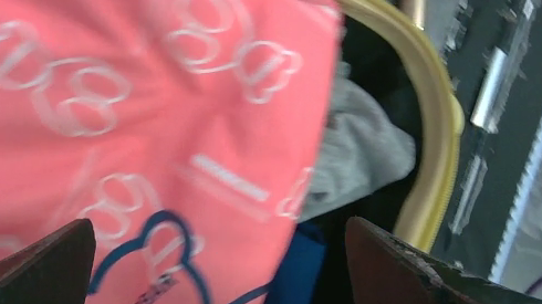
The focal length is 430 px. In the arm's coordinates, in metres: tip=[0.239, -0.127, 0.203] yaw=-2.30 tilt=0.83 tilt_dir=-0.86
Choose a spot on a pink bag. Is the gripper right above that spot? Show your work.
Pink bag: at (66, 67)
Going straight down, the gripper lands at: (198, 200)
Error right in the image: about -0.062 m
Error up in the image: about 0.065 m
Image right, in the arm's axes = (cos(yaw), sin(yaw)) = (cos(-2.30), sin(-2.30)) = (-0.666, -0.746)
Image up, in the arm's axes = (-sin(yaw), cos(yaw)) = (0.746, -0.666)
Move = error right * image right + error up * image up = -0.062 * (-0.666, -0.746) + 0.065 * (0.746, -0.666) = (0.090, 0.003) m
Target = tip + move = (0.239, -0.127) + (0.090, 0.003) = (0.329, -0.124) m
Length of the move = sqrt(0.090^2 + 0.003^2) = 0.090 m
Lined up (within 0.02 m)? 0.090 >= 0.02, so no
